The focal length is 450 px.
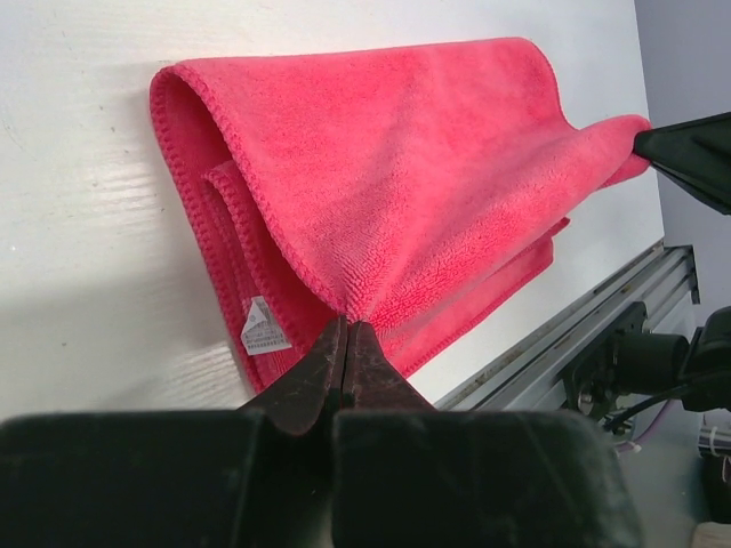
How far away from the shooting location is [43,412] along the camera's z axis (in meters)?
0.159

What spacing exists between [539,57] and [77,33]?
0.989 feet

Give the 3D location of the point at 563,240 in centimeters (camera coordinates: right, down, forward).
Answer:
(18.0, -3.7, 41.1)

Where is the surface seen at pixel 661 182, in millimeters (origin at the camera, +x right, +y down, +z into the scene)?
(427, -143, 644)

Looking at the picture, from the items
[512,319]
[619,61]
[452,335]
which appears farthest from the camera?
[619,61]

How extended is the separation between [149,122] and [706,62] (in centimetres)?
69.5

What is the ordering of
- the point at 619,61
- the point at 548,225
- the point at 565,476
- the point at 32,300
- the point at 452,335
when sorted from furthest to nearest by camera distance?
the point at 619,61 → the point at 452,335 → the point at 548,225 → the point at 32,300 → the point at 565,476

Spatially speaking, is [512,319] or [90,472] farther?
[512,319]

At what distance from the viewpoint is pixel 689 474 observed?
64.0 centimetres

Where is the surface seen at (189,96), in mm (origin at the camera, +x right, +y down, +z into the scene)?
(-74, -76, 182)

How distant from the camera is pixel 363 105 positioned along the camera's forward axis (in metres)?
0.227

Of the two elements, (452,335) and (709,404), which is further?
(709,404)

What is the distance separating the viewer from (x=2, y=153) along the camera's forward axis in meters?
0.149

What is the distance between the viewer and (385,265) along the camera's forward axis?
0.535 ft

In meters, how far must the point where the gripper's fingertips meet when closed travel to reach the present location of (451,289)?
0.050

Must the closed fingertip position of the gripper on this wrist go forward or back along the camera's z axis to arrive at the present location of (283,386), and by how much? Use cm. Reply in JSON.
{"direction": "back", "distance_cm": 6.0}

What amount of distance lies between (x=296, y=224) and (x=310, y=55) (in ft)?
0.329

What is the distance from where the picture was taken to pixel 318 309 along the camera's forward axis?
184 mm

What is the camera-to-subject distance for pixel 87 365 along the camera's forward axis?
16.3cm

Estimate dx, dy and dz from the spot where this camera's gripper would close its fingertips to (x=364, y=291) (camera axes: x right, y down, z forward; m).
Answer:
(0.005, -0.012, 0.001)

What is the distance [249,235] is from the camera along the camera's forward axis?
0.177m

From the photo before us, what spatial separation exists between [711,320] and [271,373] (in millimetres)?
403

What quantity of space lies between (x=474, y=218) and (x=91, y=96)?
161mm

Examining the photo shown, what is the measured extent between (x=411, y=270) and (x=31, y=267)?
5.28 inches

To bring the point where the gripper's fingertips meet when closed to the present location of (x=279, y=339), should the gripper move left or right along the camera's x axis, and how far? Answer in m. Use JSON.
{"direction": "left", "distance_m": 0.032}

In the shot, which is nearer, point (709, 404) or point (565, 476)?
point (565, 476)

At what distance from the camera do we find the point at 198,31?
194 mm
